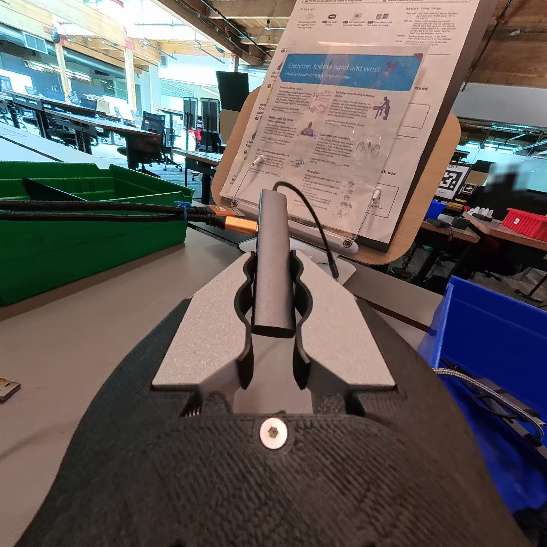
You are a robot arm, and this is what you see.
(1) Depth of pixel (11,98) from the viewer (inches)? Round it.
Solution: Around 135 inches.
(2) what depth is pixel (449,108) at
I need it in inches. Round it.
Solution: Around 12 inches.
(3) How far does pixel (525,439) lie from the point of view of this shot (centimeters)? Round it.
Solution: I'd say 20 centimeters.
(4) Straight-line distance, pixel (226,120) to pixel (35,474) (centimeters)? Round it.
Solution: 219 centimeters or so.
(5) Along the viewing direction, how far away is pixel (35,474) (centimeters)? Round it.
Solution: Roughly 14 centimeters from the viewpoint.
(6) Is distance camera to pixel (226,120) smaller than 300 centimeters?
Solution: yes
